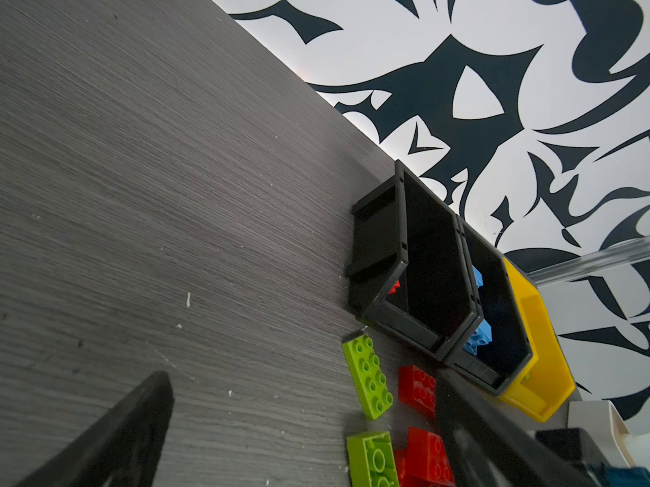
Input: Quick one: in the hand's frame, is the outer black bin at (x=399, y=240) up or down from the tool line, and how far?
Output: down 3.3 centimeters
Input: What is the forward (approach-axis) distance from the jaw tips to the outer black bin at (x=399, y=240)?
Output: 16.2 centimeters
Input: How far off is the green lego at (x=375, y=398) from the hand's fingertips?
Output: 19.3 centimeters
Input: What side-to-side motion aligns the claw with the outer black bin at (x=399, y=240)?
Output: right 9.6 centimeters
